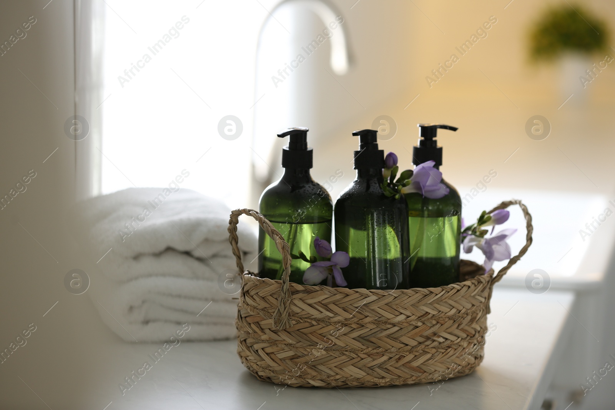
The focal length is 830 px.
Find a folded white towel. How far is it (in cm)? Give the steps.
Position in the image: (163, 263)
Edges: (92, 198), (235, 331)
Apparent span = √((235 − 92)² + (331 − 198)²) = 195 px
Physical span ≈ 26.0 cm
Depth = focal length × physical span / apparent span = 830 × 26.0 / 195 = 110.7 cm
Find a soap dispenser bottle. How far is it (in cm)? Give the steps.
Position in the image: (433, 222)
Edges: (430, 123), (435, 286)
Apparent span = √((435 − 430)² + (286 − 123)²) = 163 px
Physical span ≈ 20.2 cm
Depth = focal length × physical span / apparent span = 830 × 20.2 / 163 = 102.9 cm
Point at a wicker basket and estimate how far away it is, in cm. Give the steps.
Position in the image: (361, 325)
Edges: (238, 327), (484, 322)
Apparent span = √((484 − 238)² + (327 − 322)²) = 246 px
Physical span ≈ 28.4 cm
Depth = focal length × physical span / apparent span = 830 × 28.4 / 246 = 95.8 cm
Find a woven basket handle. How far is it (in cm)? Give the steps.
Position in the image: (286, 261)
Edges: (244, 208), (290, 324)
Apparent span = √((290 − 244)² + (324 − 208)²) = 125 px
Physical span ≈ 14.1 cm
Depth = focal length × physical span / apparent span = 830 × 14.1 / 125 = 93.6 cm
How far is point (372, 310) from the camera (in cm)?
93.9
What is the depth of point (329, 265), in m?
0.968
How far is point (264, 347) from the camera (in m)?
0.974
